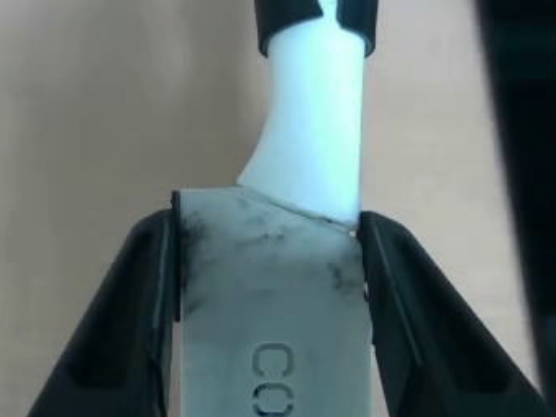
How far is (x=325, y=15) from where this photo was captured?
0.451 feet

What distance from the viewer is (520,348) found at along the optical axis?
235 millimetres

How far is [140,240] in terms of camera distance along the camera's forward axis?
11.5 cm

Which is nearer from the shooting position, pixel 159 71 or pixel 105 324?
pixel 105 324

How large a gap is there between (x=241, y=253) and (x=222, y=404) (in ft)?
0.113

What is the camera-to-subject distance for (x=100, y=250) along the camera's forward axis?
225 mm

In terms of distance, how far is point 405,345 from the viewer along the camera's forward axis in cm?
9.5

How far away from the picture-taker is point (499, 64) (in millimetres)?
289

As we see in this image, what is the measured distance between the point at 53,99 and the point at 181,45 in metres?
0.068

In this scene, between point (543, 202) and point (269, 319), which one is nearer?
point (269, 319)

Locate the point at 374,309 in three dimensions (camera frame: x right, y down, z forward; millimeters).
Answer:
(20, 22, 116)

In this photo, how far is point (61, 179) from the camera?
0.771ft

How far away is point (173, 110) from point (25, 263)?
97 mm

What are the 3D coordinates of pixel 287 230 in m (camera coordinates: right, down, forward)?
(0.002, 0.005, 0.126)

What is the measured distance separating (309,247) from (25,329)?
143 millimetres

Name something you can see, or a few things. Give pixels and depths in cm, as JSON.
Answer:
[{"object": "flat blade", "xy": [271, 365], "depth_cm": 12.0}]

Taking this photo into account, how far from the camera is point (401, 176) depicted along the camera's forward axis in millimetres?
258
